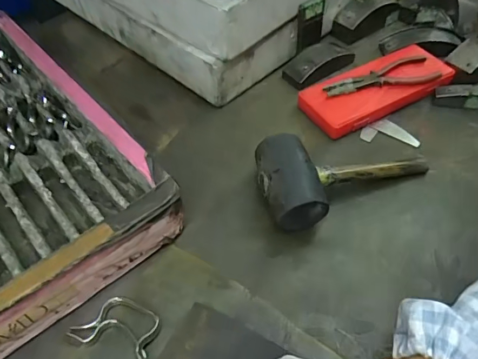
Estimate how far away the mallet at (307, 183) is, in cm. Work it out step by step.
Edge pixels: (279, 227), (421, 159)
Actual span parallel to the image plane ≈ 20.7 cm
Span in the image = sqrt((421 - 279)^2 + (227 - 159)^2) = 157 px
Focal length ≈ 410 px
Distance from the camera = focal length * actual span / span in the image = 410 * 20.7 / 157 = 54.1 cm
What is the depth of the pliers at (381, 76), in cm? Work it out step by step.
Edge pixels: (322, 89), (440, 72)
Actual span parallel to the image plane ≈ 18.7 cm
Span in the image = sqrt((440 - 322)^2 + (89 - 72)^2) = 119 px
Distance from the camera = focal length * actual span / span in the image = 410 * 18.7 / 119 = 64.4 cm
